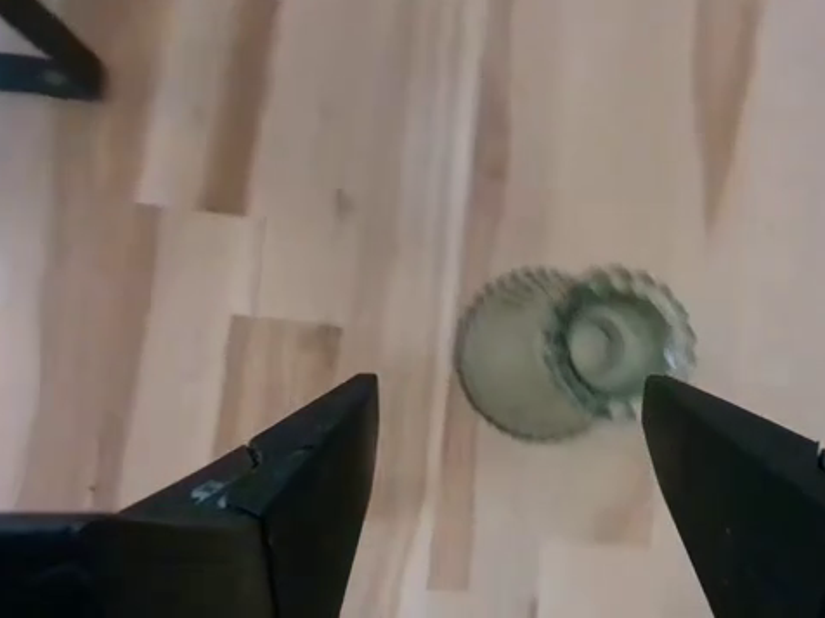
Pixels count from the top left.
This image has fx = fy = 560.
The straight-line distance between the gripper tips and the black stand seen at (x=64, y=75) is 236 millimetres.
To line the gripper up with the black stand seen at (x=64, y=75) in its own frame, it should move 171 millimetres to the left and 69 millimetres up.
